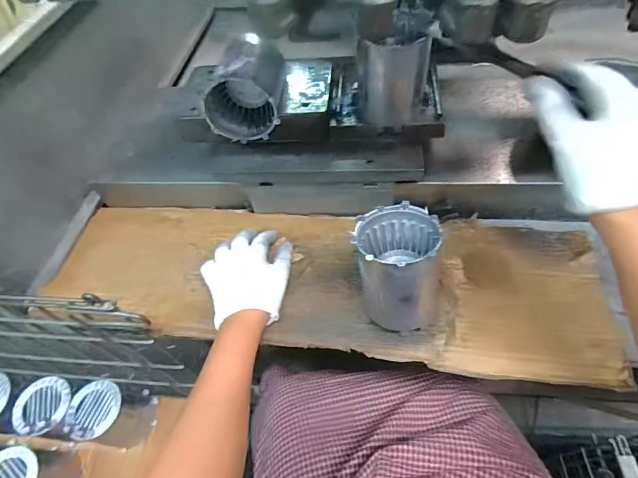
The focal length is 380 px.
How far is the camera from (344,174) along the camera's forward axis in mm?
512

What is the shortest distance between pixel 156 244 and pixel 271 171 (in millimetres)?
217

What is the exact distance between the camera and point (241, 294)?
485 millimetres

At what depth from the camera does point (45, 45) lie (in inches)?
21.73

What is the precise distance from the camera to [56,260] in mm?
608

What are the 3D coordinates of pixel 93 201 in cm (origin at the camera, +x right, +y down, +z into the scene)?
(-38.2, -6.4, 66.6)

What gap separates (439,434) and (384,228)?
293mm

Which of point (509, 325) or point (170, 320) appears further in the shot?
point (170, 320)

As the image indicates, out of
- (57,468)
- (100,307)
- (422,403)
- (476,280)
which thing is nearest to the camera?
(100,307)

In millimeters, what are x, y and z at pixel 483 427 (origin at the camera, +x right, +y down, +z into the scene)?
(227, 259, 521)

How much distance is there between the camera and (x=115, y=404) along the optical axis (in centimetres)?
62.2

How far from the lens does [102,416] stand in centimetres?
61.8

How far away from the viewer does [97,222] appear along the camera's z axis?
2.083 ft

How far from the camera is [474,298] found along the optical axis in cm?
47.4

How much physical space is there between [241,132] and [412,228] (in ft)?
0.877

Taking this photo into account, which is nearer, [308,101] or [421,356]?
[421,356]

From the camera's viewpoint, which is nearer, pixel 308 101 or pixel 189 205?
pixel 308 101

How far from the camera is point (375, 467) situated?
1.579 ft

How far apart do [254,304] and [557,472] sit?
2.507 ft

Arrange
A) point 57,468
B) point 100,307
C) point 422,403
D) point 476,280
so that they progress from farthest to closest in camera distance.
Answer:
point 57,468 → point 422,403 → point 476,280 → point 100,307

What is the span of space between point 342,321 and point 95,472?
1.804ft

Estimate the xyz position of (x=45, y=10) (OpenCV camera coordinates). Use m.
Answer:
(-0.374, -0.314, 0.538)

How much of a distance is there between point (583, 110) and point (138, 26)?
67.9 centimetres
